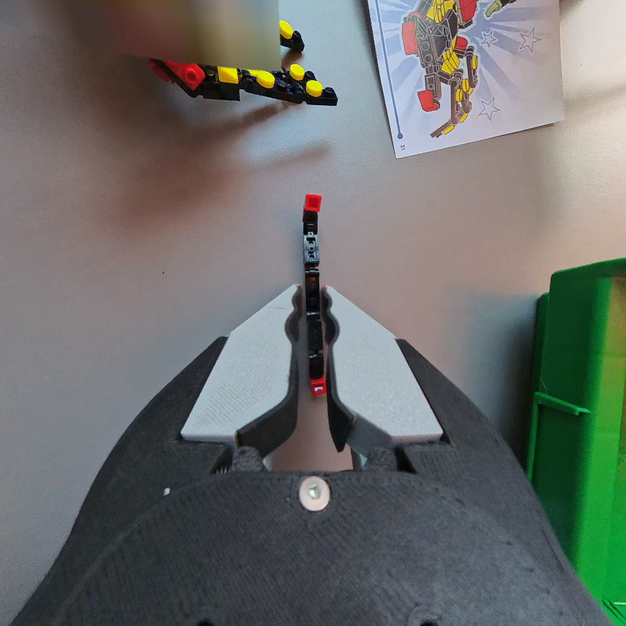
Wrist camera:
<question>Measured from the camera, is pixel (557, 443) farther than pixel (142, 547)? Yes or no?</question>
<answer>yes</answer>
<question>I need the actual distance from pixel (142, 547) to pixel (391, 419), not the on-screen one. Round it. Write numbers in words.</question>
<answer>six centimetres</answer>
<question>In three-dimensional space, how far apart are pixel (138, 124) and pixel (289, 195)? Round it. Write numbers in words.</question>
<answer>nine centimetres</answer>
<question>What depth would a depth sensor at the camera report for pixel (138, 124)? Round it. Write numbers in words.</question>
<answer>fifteen centimetres</answer>
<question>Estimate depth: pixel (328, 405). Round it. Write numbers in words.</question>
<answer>eight centimetres</answer>
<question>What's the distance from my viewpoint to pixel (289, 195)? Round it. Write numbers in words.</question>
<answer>fifteen centimetres</answer>
